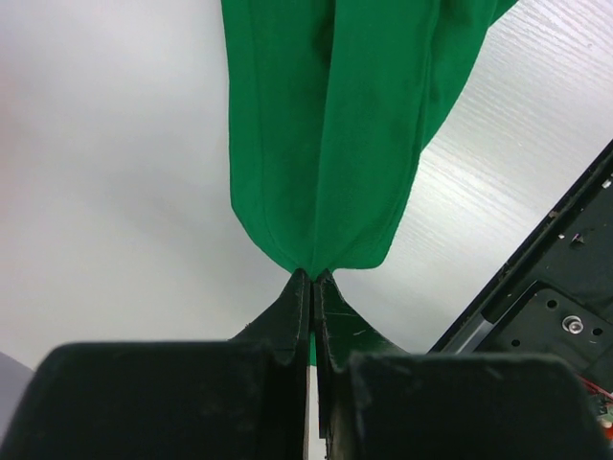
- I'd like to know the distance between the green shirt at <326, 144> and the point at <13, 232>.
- ~30.3 cm
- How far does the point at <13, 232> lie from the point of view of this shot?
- ~33.5 cm
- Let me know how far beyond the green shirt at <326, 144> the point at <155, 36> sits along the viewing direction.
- ~4.2 cm
